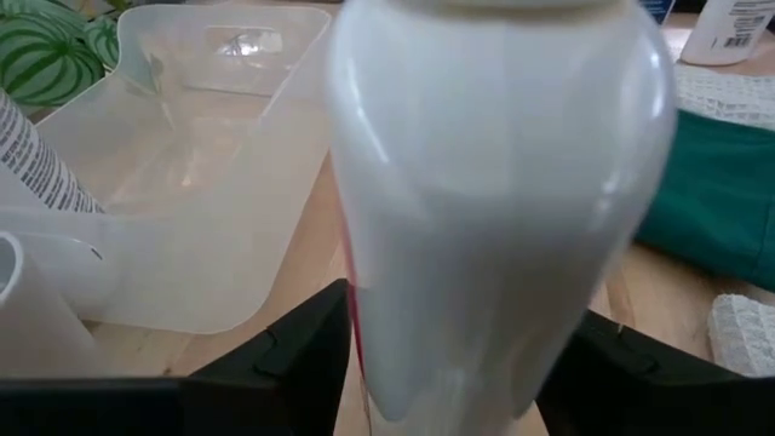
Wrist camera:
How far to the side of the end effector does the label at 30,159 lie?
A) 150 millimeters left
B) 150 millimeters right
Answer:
A)
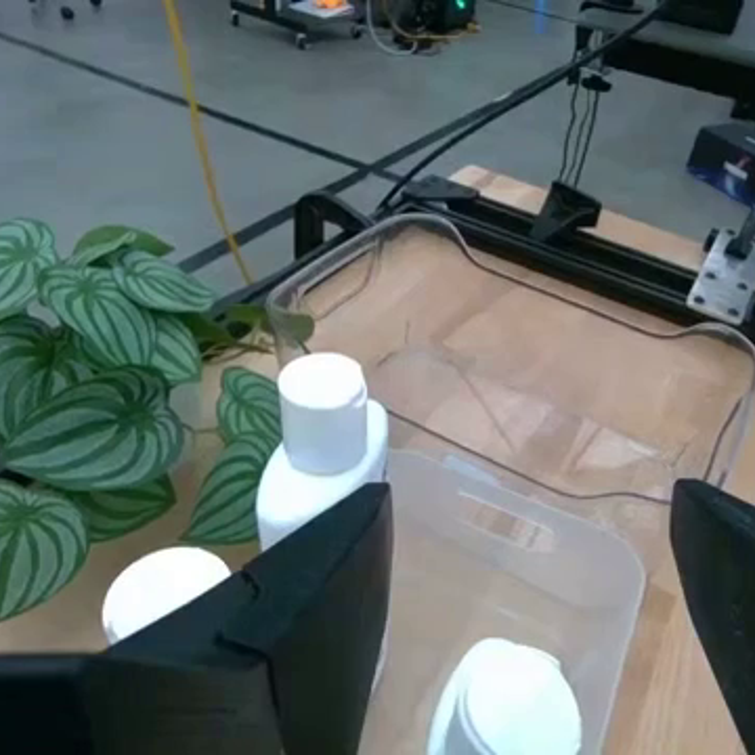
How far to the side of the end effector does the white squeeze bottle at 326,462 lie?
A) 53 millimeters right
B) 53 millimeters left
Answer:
B)
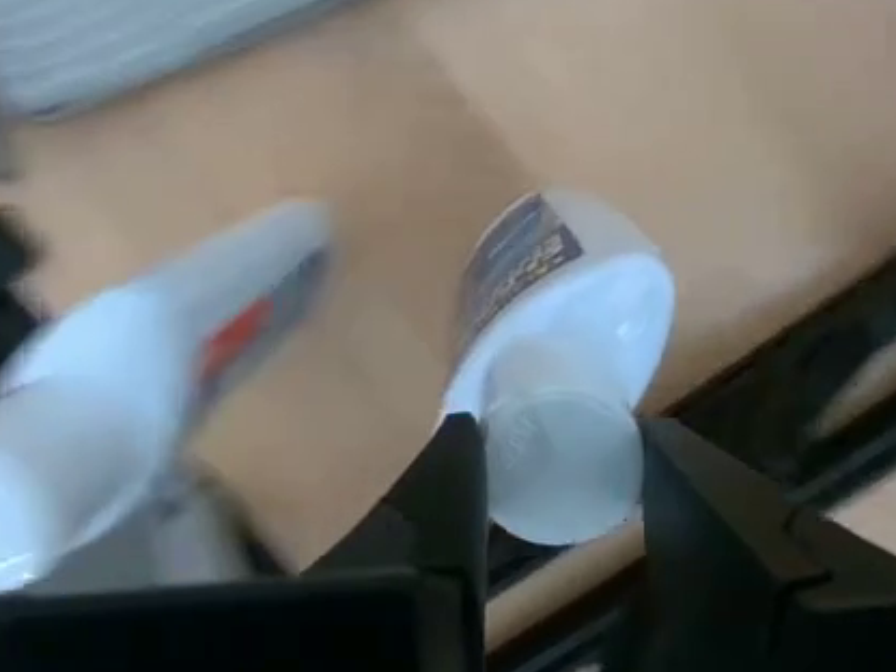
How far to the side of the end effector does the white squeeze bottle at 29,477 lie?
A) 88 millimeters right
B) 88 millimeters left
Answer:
B)
